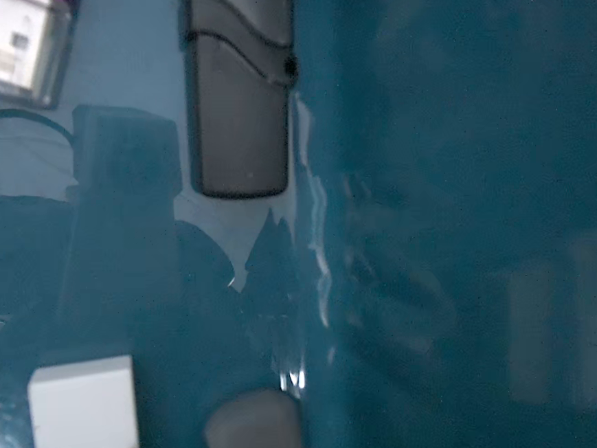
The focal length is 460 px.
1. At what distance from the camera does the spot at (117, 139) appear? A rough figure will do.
8cm
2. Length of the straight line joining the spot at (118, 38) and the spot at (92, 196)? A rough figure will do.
3cm
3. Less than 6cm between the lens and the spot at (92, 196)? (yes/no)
No
